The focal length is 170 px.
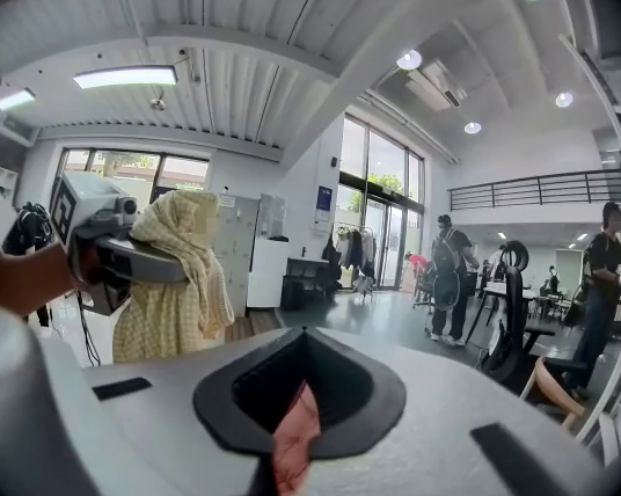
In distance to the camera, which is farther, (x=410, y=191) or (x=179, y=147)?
(x=410, y=191)

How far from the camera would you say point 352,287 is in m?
4.181

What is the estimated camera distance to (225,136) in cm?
247.8

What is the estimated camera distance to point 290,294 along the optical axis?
2.524 metres

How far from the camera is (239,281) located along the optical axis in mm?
2437

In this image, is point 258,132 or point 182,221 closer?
point 182,221

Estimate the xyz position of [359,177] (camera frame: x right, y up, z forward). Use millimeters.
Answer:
(1216, 1713, 4025)

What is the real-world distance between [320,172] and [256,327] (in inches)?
117.39

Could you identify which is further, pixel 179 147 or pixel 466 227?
pixel 466 227

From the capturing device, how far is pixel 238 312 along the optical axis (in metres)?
2.449

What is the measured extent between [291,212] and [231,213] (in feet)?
3.774

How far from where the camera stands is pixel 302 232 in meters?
3.267

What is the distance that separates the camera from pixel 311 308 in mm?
2805

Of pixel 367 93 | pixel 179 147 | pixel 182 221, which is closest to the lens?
pixel 182 221

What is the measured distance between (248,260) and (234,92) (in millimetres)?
2222

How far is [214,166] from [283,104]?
1.579 metres

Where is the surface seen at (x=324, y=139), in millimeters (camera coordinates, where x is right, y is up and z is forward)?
(320, 2295, 3330)

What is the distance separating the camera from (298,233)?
322.7 cm

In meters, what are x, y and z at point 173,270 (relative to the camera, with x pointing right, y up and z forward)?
(-0.118, -0.020, 0.126)

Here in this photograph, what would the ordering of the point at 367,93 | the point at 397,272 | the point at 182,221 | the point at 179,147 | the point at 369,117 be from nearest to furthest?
the point at 182,221
the point at 179,147
the point at 367,93
the point at 369,117
the point at 397,272

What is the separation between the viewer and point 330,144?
3.389 m

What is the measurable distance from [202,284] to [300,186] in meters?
3.284

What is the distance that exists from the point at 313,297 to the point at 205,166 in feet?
10.567
